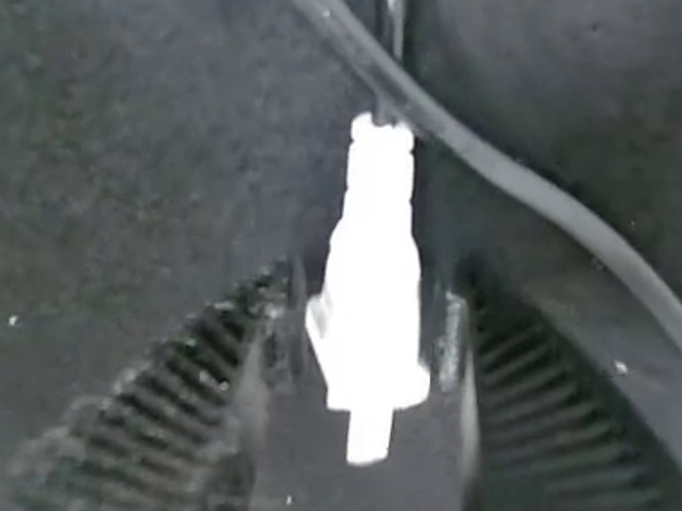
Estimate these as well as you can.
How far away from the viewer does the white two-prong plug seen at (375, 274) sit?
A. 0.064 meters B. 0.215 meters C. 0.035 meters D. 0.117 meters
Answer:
D.
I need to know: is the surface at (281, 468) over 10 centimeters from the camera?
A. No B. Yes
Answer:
B.
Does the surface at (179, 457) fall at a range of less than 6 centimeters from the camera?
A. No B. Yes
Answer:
A.
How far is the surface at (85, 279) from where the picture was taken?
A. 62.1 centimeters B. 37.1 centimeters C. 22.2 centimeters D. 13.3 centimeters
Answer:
D.
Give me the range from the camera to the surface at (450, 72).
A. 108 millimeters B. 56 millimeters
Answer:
A.
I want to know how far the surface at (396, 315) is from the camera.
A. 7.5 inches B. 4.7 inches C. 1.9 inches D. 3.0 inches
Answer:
B.
